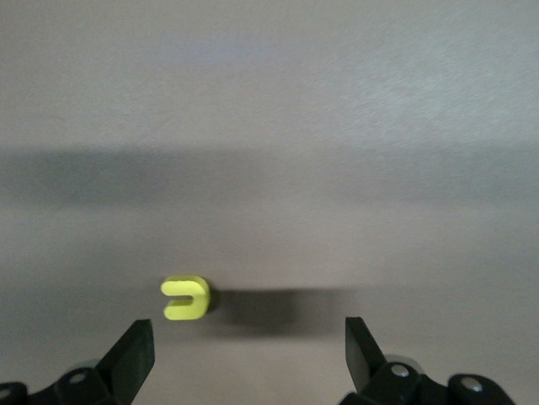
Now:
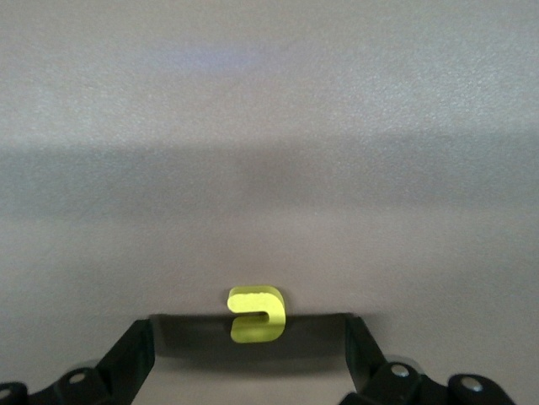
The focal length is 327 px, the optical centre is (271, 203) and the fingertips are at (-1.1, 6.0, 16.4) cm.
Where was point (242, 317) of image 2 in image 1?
[174, 299]
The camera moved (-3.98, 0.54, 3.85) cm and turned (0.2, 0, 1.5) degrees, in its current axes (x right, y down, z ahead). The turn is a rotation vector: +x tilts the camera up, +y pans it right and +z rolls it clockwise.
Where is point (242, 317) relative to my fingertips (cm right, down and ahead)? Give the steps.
Same point in image 1: (174, 299)
Lens distortion: small
With the camera's turn undone = (174, 299) rotated by (-0.2, 0, -1.5) degrees = (176, 303)
Parallax in x = 176 - 242 = -66 px
Pixels from centre = 176 - 271 = -95 px
Depth = (focal length · move right - pixels from centre · move ahead) / parallax = (327 · (-3.98) - (-95) · 3.85) / (-66) = (-1301.46 - (-365.75)) / (-66) = -935.71 / (-66) = 14.2 cm
Right of the camera = (x - centre x) · depth / focal length = (242 - 271) · 14.2 / 327 = -1.3 cm
Down from the camera = (y - centre y) · depth / focal length = (317 - 203) · 14.2 / 327 = 5.0 cm
From the fingertips = (right, down, depth) - fingertips = (-1.3, 5.0, 14.2) - (-1.1, 6.0, 16.4) = (-0.2, -1.0, -2.2) cm
Is that point where the fingertips would close? maybe
